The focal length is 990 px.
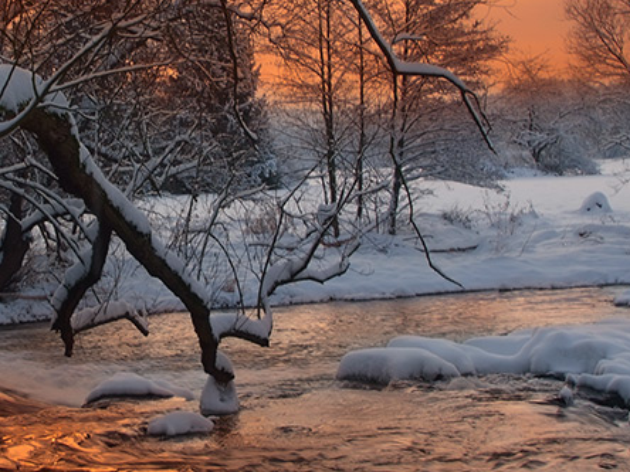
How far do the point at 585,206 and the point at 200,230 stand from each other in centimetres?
2146

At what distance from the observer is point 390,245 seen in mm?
23060

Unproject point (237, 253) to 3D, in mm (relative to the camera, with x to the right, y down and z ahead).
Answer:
(-1661, 366, 21225)

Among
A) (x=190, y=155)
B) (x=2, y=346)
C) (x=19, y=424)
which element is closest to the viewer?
(x=19, y=424)

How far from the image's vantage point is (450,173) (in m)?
28.4

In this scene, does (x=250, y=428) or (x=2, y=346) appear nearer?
(x=250, y=428)

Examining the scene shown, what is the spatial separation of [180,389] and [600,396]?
438 cm

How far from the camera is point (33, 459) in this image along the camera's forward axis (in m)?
7.80

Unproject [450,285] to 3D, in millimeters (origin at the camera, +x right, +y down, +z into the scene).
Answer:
(2582, 969, 19925)

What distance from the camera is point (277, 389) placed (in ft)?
36.2

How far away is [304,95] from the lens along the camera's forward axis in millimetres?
26368

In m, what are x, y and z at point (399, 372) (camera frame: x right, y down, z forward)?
(0.94, 1.56, 11.65)

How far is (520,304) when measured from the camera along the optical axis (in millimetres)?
18076

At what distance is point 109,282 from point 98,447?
26.5 ft

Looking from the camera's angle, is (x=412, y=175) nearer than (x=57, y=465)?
No

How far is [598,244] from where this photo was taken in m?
23.9

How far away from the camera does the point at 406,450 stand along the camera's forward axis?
8631mm

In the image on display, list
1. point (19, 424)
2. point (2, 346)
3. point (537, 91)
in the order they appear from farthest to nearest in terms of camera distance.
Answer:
point (537, 91) → point (2, 346) → point (19, 424)

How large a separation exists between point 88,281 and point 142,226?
1170 mm

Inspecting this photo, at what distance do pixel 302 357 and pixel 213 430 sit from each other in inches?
157

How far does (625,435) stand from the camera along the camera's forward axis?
30.3ft

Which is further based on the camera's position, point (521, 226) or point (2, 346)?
point (521, 226)

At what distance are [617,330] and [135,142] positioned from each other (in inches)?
273
